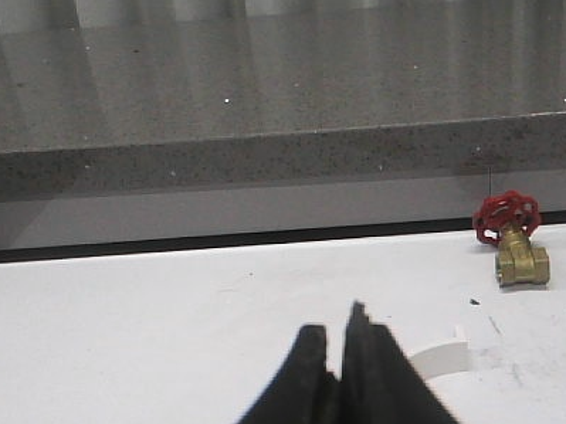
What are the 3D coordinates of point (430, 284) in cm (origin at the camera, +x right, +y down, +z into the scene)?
(10.7, 5.3, 49.8)

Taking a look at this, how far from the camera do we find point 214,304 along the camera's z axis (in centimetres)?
50.9

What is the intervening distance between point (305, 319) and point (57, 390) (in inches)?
6.27

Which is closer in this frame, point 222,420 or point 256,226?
point 222,420

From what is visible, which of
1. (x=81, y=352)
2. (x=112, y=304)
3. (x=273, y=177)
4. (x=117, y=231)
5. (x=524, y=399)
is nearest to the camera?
(x=524, y=399)

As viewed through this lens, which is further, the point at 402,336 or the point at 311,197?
the point at 311,197

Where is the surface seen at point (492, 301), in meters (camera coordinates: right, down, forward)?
(0.144, 0.061, 0.467)

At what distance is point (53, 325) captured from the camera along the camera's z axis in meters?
0.510

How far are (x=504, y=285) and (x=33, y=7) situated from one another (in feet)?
3.208

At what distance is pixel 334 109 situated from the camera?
59.7cm

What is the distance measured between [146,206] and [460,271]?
0.263 meters

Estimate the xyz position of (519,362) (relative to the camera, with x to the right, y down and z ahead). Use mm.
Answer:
(140, 89, 402)

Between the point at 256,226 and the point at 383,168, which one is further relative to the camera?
the point at 256,226

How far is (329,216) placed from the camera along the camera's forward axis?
0.585m

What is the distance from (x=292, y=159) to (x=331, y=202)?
1.98 inches

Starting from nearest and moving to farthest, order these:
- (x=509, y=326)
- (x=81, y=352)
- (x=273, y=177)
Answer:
(x=509, y=326), (x=81, y=352), (x=273, y=177)

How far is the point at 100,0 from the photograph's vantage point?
3.796ft

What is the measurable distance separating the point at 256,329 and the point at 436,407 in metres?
0.388

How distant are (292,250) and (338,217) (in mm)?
48

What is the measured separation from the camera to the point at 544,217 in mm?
570

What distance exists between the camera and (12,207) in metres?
0.603

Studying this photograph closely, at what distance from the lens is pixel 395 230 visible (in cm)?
58.9

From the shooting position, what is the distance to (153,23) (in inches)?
46.40
